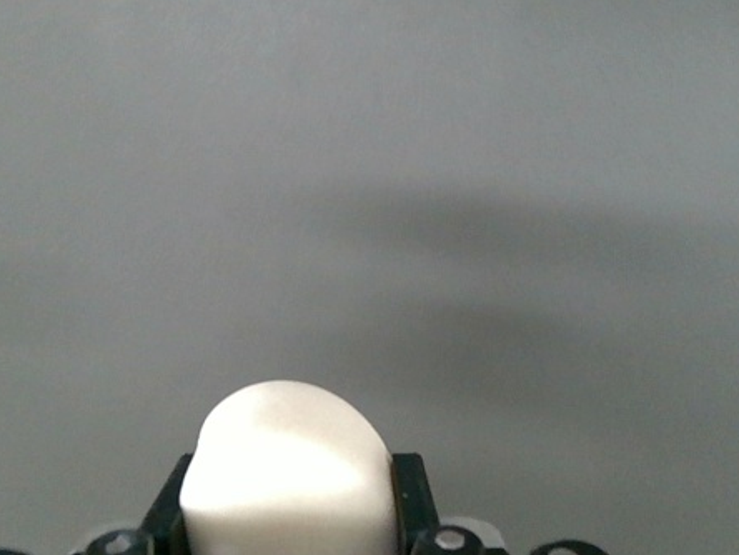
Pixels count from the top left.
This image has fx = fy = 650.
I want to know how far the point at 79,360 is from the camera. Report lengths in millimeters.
Roughly 404mm from the viewpoint.
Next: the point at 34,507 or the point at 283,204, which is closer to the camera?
Closer: the point at 283,204
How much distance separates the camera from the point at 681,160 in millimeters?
I'd estimate 368mm.
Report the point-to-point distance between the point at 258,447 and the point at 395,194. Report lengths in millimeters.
Roughly 252mm.
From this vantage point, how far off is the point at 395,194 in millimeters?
The camera is 372mm from the point at 395,194.
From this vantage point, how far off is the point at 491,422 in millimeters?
419mm from the camera.
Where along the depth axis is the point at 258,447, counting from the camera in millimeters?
About 138mm from the camera.
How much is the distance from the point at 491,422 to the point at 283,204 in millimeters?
192mm or so.
